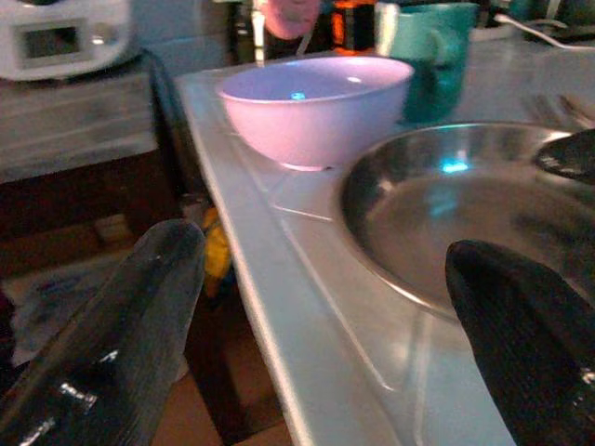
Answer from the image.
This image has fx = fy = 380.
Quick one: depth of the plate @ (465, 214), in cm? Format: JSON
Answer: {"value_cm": 21}
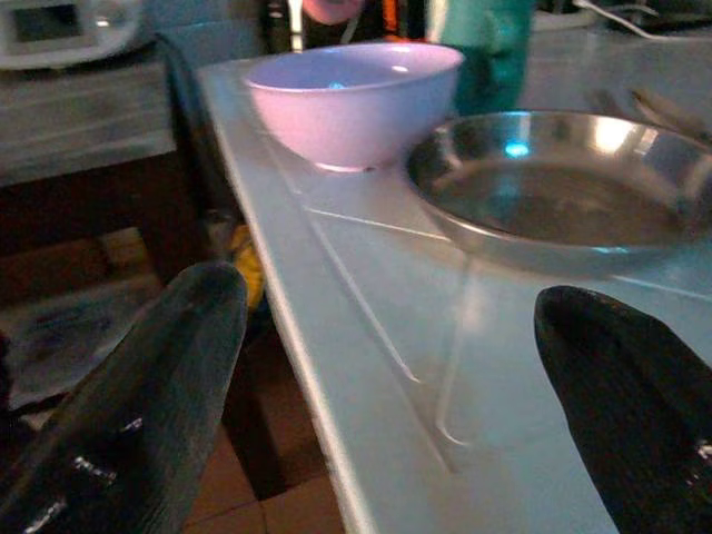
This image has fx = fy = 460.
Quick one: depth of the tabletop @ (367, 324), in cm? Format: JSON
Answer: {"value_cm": 18}
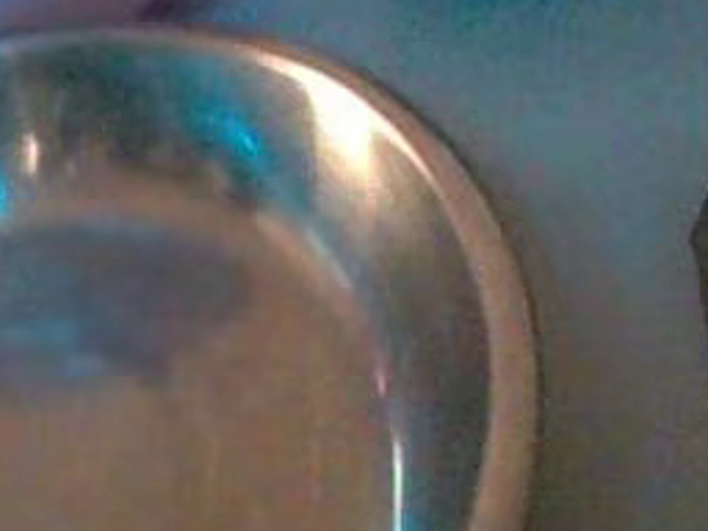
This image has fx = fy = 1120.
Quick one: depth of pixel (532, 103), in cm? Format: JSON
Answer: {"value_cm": 19}
